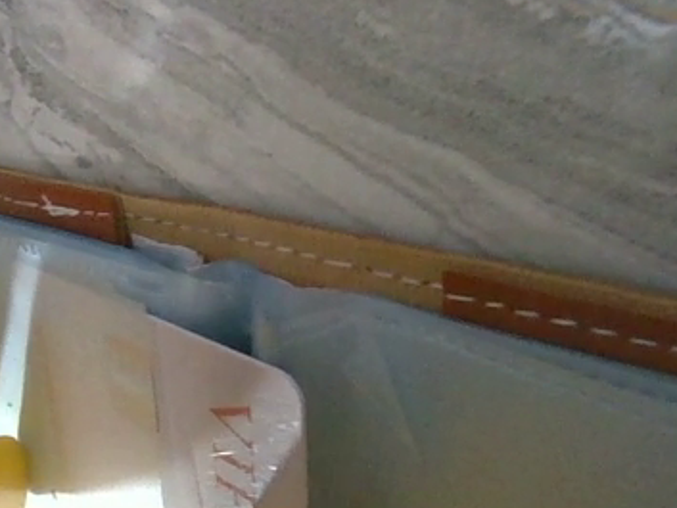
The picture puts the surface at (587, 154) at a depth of 63 mm.
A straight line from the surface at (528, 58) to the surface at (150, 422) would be 60 mm long.
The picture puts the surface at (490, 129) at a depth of 67 mm.
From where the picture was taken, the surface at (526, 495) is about 71 mm away.
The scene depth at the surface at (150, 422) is 92 mm.
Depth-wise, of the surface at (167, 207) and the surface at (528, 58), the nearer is the surface at (528, 58).
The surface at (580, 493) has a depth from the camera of 68 mm.
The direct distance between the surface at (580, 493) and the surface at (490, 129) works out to 33 mm.
